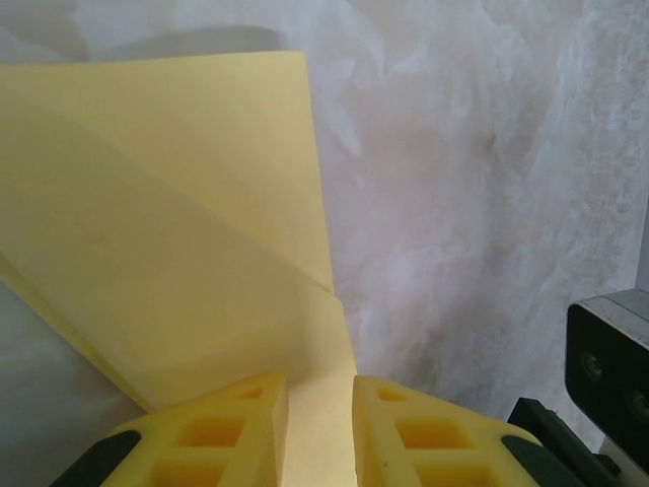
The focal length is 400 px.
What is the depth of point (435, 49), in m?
0.13
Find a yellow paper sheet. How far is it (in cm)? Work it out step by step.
Location: (181, 306)
Edge pixels: (110, 375), (228, 218)
Size in the image = √((228 - 110)² + (375 - 218)²) = 196 px
Physical size ≈ 3.8 cm
Distance = focal length × physical size / size in the image = 400 × 3.8 / 196 = 7.8 cm
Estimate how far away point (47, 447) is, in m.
0.07
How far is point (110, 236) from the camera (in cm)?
7.0
